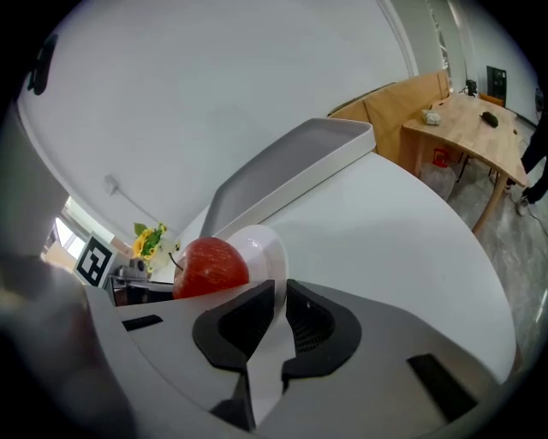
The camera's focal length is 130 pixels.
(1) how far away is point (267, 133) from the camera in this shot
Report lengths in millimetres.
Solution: Estimated at 505 millimetres.
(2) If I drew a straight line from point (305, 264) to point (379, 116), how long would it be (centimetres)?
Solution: It comes to 85.2 centimetres.
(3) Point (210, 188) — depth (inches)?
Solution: Somewhere near 23.1 inches.
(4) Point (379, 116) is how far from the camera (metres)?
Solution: 0.473 metres from the camera.
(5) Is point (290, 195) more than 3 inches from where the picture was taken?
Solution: yep
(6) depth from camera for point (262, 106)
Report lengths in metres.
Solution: Maybe 0.431 metres.
